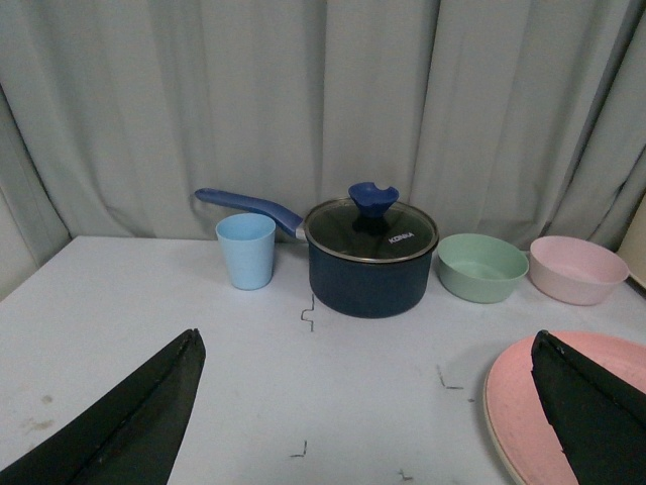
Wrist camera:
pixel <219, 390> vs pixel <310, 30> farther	pixel <310, 30>
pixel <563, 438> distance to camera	88 millimetres
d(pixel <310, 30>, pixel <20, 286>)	508 millimetres
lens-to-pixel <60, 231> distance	630 millimetres
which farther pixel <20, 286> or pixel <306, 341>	pixel <20, 286>
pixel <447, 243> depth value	590 millimetres
